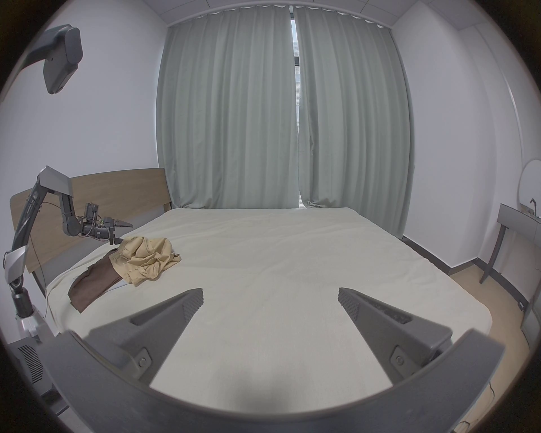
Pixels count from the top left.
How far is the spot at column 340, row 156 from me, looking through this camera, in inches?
50.2 in, roughly.
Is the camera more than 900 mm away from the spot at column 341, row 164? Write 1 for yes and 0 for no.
1
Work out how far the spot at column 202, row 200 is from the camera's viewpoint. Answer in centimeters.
Estimated at 147.8 cm.
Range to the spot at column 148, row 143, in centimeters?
The depth is 114.3 cm.
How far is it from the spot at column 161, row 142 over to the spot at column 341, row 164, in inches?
That's roughly 74.7 in.
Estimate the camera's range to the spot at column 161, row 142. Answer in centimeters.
Approximately 124.3 cm.
